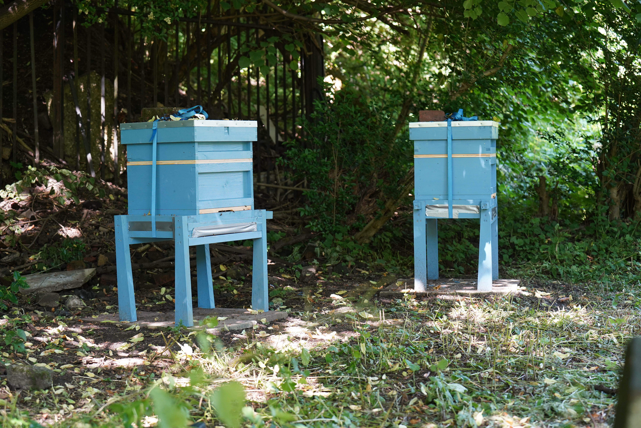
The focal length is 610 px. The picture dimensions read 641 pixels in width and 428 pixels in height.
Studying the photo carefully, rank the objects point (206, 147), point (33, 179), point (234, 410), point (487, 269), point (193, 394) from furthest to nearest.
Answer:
point (33, 179)
point (487, 269)
point (206, 147)
point (193, 394)
point (234, 410)

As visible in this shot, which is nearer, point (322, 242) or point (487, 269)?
point (487, 269)

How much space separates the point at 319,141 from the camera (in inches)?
271

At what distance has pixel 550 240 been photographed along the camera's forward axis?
21.5 ft

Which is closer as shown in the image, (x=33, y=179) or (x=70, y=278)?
(x=70, y=278)

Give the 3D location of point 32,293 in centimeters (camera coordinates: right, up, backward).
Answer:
(-237, -65, -499)

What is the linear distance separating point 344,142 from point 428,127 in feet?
6.69

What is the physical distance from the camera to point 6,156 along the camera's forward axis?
22.3 ft

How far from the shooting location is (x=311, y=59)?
820 cm

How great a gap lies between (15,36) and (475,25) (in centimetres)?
484

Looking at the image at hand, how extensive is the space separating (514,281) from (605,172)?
2174 millimetres

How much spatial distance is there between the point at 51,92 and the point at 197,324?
4513 millimetres

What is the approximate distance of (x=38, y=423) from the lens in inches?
92.7

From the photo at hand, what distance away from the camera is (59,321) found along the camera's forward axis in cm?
432

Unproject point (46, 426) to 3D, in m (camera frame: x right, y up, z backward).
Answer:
(-1.17, -0.91, -2.60)

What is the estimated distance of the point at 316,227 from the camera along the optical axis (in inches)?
267

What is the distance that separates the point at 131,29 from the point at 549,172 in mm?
5549

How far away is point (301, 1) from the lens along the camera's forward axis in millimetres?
7129

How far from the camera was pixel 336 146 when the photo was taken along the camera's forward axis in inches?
267

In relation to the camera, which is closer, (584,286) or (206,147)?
(206,147)

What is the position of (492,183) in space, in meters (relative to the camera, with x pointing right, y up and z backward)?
(1.47, 0.26, -5.18)

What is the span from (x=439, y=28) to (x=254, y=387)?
16.8 feet

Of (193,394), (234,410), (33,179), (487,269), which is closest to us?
(234,410)
